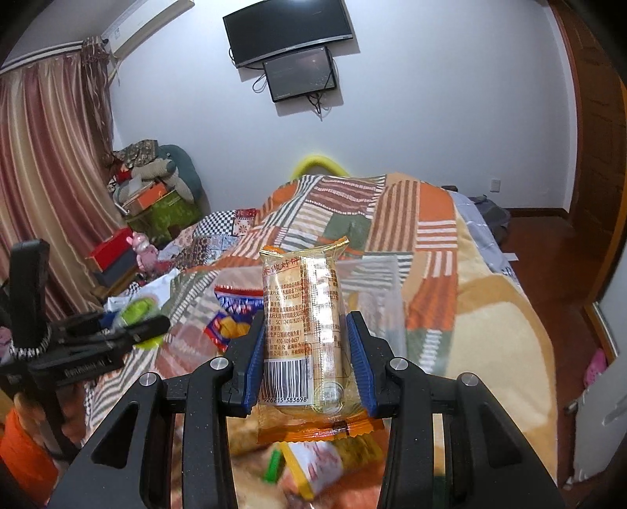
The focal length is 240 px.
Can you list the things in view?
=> I can see snack packets, a patchwork cloth, a clear plastic bin, a striped curtain, a wall-mounted screen, an air conditioner, a pink toy, a wooden door and black gripper parts.
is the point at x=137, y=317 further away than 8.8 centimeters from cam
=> Yes.
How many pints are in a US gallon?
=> 8 pints.
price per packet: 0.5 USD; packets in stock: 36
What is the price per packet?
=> Each packet costs 0.5 USD.
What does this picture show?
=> A black gripper holds a clear snack package above a cluttered table with a patterned cloth, in a room with a curtain and a wall-mounted screen.
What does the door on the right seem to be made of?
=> Brown wood.
